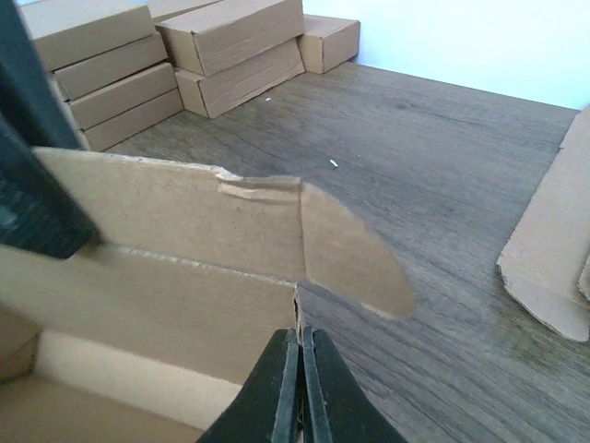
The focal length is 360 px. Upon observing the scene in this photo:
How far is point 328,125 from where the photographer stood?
16.88 inches

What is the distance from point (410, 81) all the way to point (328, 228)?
0.490 m

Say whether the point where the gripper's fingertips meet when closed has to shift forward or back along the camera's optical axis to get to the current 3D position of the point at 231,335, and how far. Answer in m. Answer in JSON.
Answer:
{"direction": "forward", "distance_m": 0.027}

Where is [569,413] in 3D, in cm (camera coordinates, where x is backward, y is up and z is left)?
(-18.7, -10.1, -14.5)

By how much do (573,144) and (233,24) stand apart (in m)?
0.394

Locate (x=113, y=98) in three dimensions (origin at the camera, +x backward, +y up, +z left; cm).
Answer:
(-41.7, 14.4, 21.0)

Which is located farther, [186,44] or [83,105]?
[186,44]

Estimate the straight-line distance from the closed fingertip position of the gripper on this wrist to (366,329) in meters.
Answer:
0.150

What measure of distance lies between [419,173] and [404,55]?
0.920ft

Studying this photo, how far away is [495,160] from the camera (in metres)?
0.350

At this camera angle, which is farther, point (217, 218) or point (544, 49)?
point (544, 49)

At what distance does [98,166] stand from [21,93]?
0.025 metres

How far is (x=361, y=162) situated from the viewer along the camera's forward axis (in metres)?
0.367

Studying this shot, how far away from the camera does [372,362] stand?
0.217 m

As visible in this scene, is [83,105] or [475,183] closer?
[475,183]

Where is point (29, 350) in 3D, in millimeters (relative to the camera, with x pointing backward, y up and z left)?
(-181, -66, 134)

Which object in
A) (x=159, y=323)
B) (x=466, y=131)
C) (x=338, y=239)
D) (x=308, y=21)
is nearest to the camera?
(x=338, y=239)

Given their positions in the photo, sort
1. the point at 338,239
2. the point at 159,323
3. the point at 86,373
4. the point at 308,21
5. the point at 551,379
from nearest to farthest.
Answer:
the point at 338,239, the point at 159,323, the point at 86,373, the point at 551,379, the point at 308,21

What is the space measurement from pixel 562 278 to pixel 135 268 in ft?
0.876

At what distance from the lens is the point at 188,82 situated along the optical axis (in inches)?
17.69

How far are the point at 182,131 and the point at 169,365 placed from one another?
1.159 feet

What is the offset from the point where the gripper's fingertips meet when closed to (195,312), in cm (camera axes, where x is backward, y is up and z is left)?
(-2.2, 0.5, 3.3)

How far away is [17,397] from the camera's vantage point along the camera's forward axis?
18.0 cm

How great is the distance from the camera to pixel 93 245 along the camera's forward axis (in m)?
0.106

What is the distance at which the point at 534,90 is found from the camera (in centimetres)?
45.0

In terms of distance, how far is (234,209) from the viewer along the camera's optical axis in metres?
0.079

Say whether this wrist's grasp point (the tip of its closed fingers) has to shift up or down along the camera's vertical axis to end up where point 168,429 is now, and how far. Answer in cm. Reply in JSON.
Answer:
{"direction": "down", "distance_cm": 6.5}
